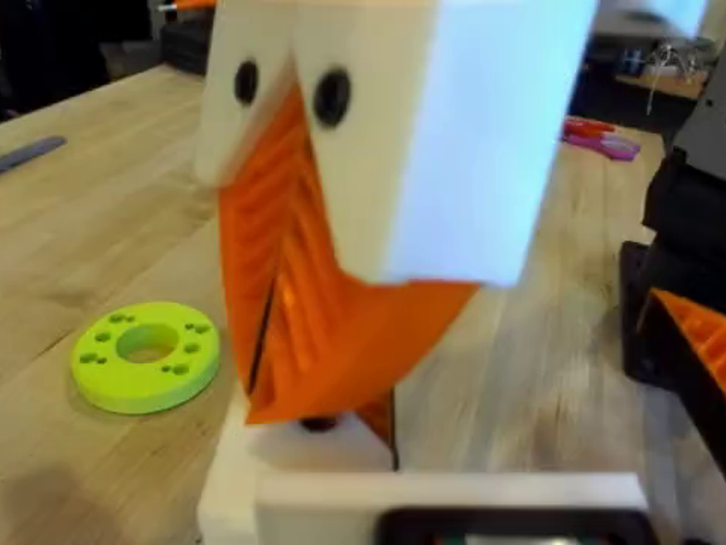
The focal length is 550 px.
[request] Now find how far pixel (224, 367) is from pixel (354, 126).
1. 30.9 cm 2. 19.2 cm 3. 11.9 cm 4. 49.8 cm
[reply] 1
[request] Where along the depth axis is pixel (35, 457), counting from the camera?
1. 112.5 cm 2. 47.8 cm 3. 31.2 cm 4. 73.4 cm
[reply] 3
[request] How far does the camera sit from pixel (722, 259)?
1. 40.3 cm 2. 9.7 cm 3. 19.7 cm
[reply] 1
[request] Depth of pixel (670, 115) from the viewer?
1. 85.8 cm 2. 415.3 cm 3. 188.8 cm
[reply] 3
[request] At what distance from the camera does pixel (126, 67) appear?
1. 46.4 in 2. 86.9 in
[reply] 2
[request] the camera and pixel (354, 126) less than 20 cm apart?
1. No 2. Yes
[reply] 2
